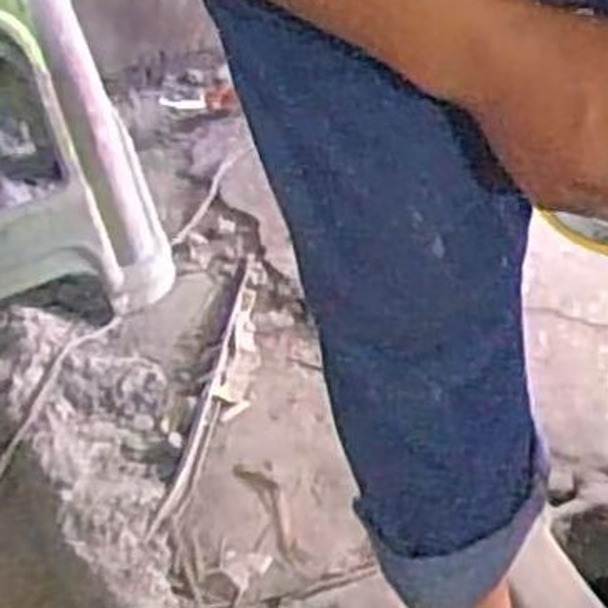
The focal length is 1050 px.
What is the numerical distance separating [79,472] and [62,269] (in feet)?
0.83

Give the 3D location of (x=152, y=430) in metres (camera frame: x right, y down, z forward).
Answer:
(-0.162, 0.134, 1.135)

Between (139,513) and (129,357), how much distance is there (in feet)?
0.84

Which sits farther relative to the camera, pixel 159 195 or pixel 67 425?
pixel 159 195

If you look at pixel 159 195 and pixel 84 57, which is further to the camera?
pixel 159 195

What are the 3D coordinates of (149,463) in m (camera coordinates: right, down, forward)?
(-0.159, 0.163, 1.095)

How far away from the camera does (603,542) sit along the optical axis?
1.01 metres

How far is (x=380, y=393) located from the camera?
589 millimetres

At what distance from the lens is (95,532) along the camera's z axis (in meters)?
0.98

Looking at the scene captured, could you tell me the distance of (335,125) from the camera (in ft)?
1.77

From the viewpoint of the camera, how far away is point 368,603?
37.28 inches

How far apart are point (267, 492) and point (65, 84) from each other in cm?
48.3

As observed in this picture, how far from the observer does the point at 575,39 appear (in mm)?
421

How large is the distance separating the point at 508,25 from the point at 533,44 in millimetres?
13

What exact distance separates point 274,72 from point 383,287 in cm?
12.8

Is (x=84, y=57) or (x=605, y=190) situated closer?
(x=605, y=190)

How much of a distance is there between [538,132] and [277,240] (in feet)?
3.19

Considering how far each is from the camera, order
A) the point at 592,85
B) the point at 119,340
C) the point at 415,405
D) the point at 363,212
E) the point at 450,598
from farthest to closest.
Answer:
the point at 119,340, the point at 450,598, the point at 415,405, the point at 363,212, the point at 592,85

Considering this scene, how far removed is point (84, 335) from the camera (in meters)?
1.25

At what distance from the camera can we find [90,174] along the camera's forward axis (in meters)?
1.23

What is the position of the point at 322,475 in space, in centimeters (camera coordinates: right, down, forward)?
(1.8, 17.2, 108.0)

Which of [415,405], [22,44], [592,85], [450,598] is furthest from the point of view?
[22,44]

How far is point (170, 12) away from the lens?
1657mm
